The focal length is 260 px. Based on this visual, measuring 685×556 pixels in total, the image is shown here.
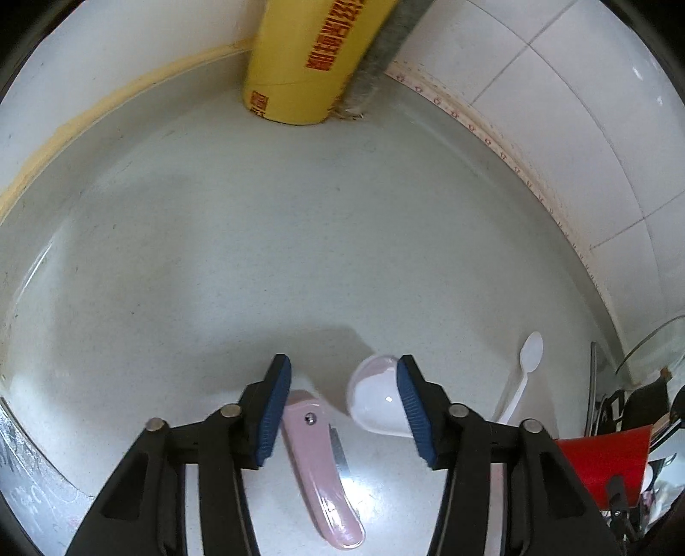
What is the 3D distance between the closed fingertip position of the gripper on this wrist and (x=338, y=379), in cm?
1.2

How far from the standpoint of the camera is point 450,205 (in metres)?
0.229

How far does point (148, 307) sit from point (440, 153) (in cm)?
31.3

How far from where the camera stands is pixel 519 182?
264mm

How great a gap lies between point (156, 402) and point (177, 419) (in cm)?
1.3

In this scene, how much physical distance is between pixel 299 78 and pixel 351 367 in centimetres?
20.1

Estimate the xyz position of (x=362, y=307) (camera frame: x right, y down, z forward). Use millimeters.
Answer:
(12, 8, 154)

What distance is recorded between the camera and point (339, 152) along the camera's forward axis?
19.3 cm

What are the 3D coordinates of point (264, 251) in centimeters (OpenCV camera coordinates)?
(-4.3, -2.3, 14.2)

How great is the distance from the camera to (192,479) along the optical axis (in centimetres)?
9.8

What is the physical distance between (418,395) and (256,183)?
0.151m

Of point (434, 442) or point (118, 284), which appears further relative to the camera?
point (118, 284)

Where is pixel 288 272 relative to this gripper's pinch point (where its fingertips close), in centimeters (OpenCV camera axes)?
(-2.9, -4.6, 1.3)

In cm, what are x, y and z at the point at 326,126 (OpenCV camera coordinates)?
(-1.3, -14.7, 19.9)

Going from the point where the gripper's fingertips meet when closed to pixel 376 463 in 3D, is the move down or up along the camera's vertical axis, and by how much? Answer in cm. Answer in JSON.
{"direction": "down", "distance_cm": 6.2}

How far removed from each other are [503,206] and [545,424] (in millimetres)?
273

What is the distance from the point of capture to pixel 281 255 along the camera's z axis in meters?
0.145

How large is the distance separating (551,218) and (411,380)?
0.353 m

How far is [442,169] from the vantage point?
0.815ft

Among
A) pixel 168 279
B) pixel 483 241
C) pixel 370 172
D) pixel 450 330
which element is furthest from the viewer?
pixel 483 241

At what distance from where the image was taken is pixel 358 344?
0.146 meters

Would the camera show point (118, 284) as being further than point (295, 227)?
No

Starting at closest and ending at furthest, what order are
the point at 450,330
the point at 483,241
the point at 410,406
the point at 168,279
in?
the point at 410,406 < the point at 168,279 < the point at 450,330 < the point at 483,241

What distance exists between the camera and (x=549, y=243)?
0.990ft

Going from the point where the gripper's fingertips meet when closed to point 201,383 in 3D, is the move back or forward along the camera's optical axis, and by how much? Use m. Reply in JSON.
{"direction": "back", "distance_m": 0.023}

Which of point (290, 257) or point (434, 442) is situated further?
point (290, 257)

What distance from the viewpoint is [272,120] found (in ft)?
0.588
